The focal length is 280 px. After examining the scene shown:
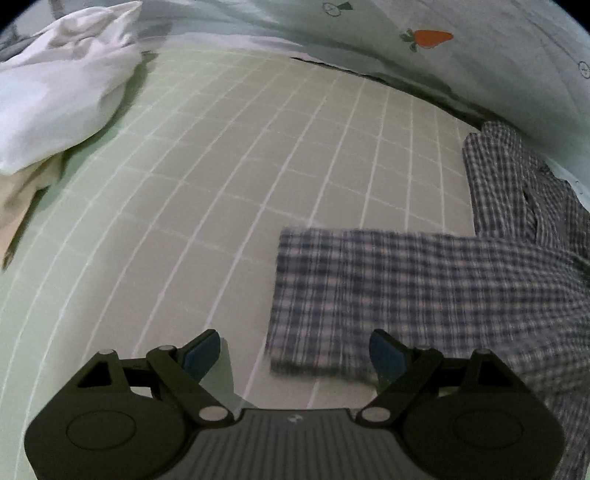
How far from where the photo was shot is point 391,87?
29.2 cm

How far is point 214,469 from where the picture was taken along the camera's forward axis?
3.8 centimetres

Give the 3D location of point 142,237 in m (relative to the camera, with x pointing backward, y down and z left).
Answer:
(-0.161, -0.016, 0.106)

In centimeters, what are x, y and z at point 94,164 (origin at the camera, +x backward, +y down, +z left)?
(-18.3, -8.8, 18.5)

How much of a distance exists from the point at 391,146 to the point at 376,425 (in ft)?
0.785

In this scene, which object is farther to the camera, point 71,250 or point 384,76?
point 384,76

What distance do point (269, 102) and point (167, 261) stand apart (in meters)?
0.186

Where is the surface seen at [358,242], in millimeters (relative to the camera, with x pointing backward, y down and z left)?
(-173, -12, -37)

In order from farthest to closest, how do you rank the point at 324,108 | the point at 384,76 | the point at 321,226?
the point at 384,76
the point at 324,108
the point at 321,226

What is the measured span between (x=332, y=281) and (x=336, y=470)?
0.123 metres

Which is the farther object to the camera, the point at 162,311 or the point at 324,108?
the point at 324,108

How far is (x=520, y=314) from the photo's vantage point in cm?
15.2

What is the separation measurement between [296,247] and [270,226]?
2.4cm

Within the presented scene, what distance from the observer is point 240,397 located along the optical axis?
129 millimetres

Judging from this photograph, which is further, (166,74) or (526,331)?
(166,74)

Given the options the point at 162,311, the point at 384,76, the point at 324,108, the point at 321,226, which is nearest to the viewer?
the point at 162,311

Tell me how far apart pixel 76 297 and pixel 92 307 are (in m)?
0.018

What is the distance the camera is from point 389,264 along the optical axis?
0.555 ft

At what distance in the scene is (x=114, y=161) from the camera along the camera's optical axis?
18.6 centimetres

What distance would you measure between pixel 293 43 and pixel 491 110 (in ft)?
1.016

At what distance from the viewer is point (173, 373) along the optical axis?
0.237 feet

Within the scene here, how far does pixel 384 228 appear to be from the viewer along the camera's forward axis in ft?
0.614

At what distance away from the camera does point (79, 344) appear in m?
0.123
